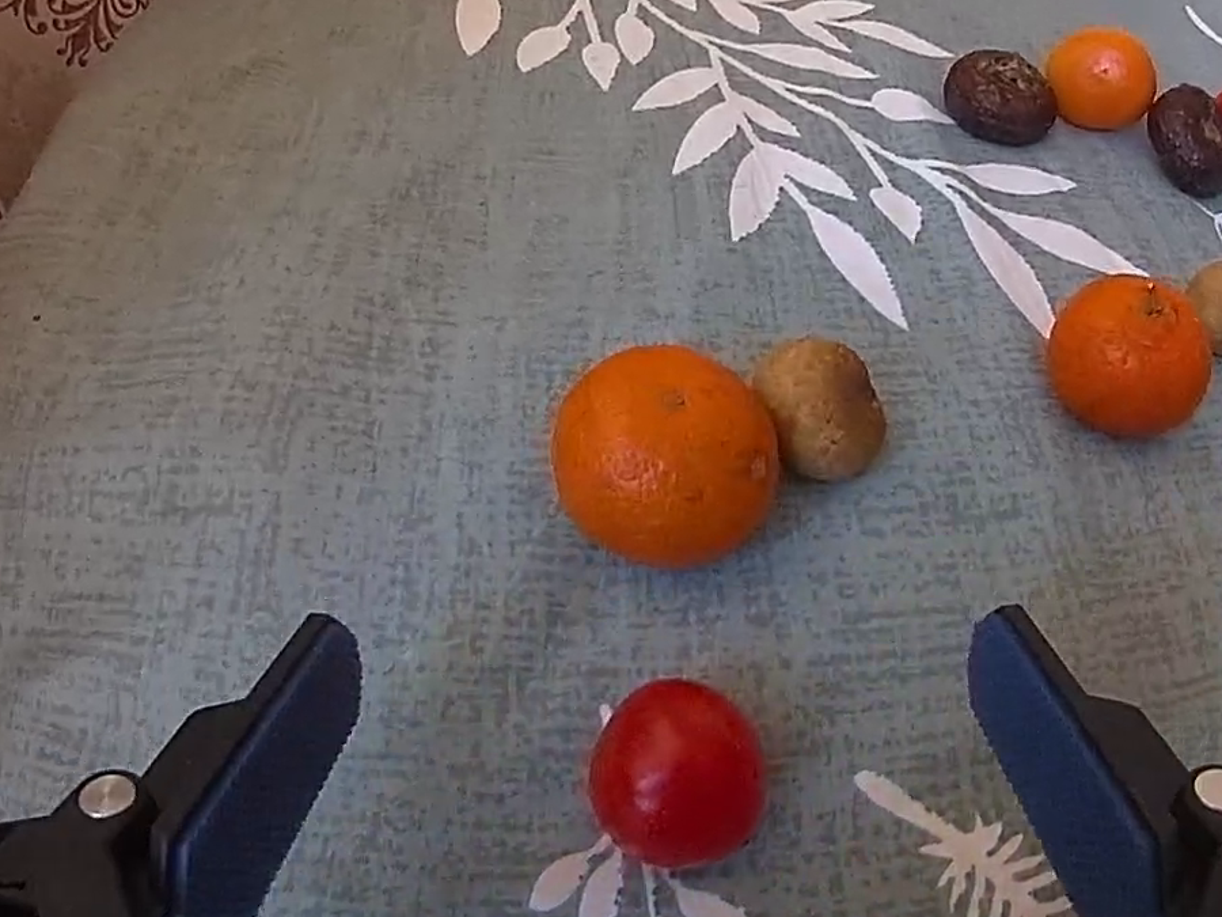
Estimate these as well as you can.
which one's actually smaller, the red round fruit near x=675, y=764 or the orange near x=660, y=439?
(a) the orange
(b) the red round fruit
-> (b) the red round fruit
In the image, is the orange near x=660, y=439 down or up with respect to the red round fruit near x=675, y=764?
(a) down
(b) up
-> (b) up
